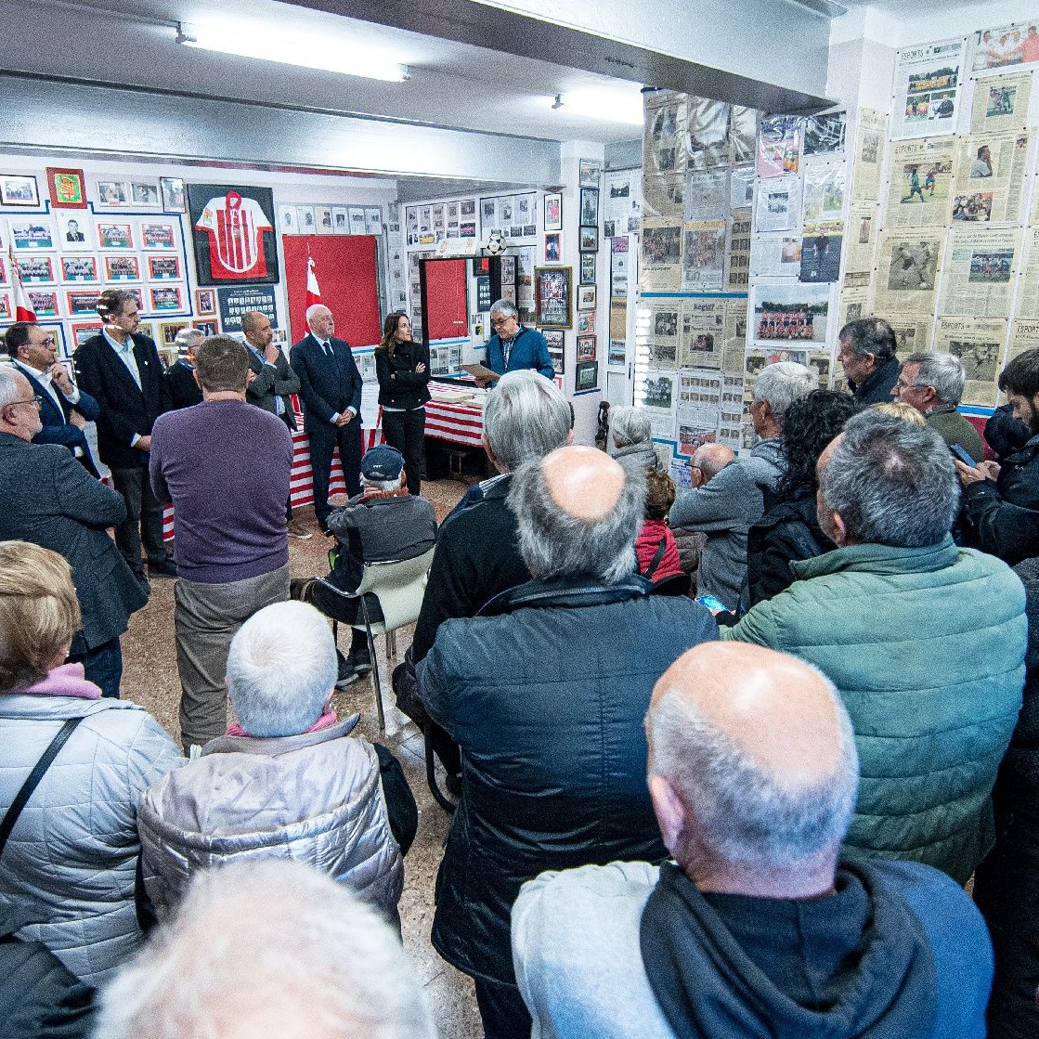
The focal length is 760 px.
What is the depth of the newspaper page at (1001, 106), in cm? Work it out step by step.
Edges: (972, 101), (1031, 101)
Physical span ≈ 25.6 cm
Span in pixels = 1031 - 972 = 59 px
Depth = focal length × physical span / span in pixels = 760 × 25.6 / 59 = 329.8 cm
